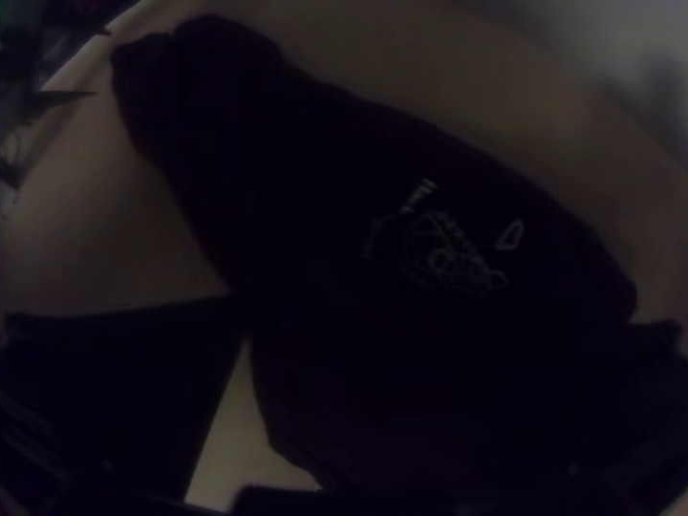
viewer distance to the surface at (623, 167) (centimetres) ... 21
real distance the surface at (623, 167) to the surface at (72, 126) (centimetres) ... 69
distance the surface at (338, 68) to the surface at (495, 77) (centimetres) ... 15
